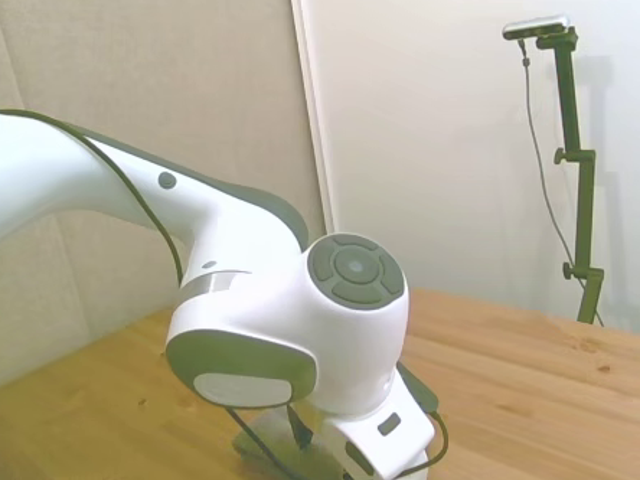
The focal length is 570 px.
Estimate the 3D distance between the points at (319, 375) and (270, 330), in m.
0.06
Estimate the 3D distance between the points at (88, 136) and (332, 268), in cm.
20.6
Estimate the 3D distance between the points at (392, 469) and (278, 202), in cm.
23.2
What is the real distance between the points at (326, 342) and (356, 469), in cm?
18.9
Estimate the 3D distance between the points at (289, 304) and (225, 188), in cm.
13.9
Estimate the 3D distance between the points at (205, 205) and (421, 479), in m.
0.29
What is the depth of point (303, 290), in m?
0.38
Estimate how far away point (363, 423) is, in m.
0.45
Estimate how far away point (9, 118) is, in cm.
36.9
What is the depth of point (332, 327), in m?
0.38
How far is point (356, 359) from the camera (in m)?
0.40
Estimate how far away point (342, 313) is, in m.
0.37
